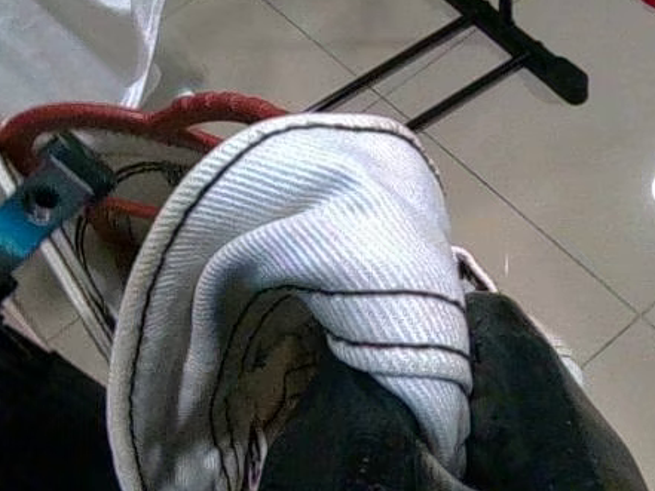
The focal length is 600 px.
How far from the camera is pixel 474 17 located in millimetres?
1077

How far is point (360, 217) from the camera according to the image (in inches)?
2.54

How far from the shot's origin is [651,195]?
836 mm

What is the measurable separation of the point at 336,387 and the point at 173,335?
0.079ft

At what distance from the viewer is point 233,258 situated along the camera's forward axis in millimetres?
70

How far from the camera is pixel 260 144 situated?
0.069 m

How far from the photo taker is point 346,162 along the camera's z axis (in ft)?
0.220

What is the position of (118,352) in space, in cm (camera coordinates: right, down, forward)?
(-2.5, 1.3, 7.4)

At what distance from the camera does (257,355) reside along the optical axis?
92mm

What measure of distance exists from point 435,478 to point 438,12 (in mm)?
1205

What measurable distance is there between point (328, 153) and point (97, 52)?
0.787 m

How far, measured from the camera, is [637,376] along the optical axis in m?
0.725

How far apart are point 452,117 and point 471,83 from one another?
0.253ft

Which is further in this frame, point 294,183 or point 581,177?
point 581,177

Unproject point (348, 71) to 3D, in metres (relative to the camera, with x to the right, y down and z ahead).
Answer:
(0.041, -0.329, 1.144)

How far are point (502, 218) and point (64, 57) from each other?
61.7cm

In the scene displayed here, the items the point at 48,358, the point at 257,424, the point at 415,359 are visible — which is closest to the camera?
the point at 415,359

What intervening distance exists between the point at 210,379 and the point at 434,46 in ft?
3.618

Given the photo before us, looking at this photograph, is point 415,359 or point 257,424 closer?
point 415,359

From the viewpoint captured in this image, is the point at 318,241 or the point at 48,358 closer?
the point at 318,241

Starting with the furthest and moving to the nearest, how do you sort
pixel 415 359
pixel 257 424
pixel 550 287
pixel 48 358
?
pixel 550 287
pixel 48 358
pixel 257 424
pixel 415 359

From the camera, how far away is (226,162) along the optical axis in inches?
2.70

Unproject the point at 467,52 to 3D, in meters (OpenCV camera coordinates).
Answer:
(0.253, -0.349, 1.072)
